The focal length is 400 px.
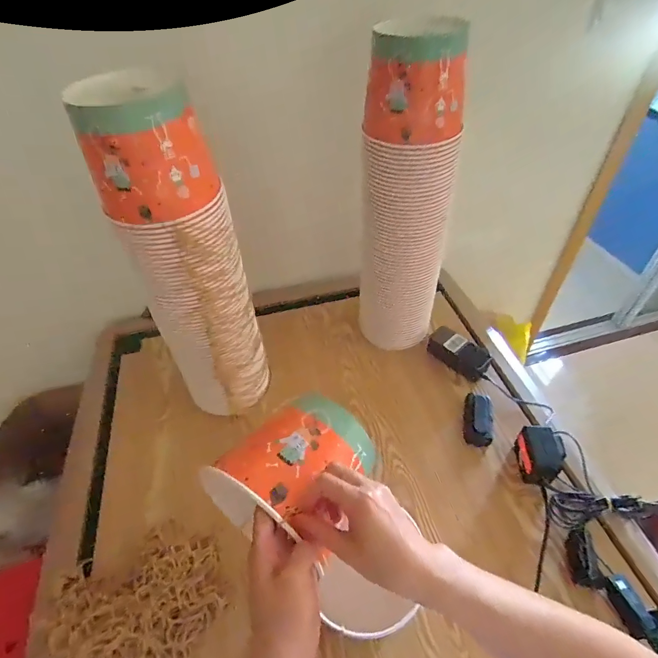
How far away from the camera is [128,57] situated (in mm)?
786

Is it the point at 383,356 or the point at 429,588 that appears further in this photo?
the point at 383,356

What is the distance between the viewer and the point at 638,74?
99.6 cm

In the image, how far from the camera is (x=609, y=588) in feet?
1.86

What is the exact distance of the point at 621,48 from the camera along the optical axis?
3.313 ft

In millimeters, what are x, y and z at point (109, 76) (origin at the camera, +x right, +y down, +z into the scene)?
(-259, -298, 475)

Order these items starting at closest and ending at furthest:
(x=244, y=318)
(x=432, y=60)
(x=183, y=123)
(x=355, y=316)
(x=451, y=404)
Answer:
(x=183, y=123) → (x=432, y=60) → (x=244, y=318) → (x=451, y=404) → (x=355, y=316)

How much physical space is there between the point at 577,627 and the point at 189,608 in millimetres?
493

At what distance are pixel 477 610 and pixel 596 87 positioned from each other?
1362 mm

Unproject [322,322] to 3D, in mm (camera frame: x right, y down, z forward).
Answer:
(-14, -15, 954)

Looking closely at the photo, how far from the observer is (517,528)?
65.6cm

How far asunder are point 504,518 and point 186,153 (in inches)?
28.63

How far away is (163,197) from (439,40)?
1.337 feet

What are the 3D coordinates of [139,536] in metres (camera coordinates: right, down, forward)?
(-0.314, 0.344, 0.670)

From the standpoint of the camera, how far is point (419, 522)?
675 millimetres

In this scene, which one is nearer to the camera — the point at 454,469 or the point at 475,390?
the point at 454,469

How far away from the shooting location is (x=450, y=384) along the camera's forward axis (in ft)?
2.78

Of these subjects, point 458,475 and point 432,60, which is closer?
point 432,60

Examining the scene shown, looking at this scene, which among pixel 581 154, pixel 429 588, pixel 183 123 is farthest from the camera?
pixel 581 154

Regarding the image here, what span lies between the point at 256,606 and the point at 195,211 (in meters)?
0.44

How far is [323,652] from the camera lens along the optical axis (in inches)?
21.56

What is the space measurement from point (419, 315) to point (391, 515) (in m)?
0.58

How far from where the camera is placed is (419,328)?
891mm
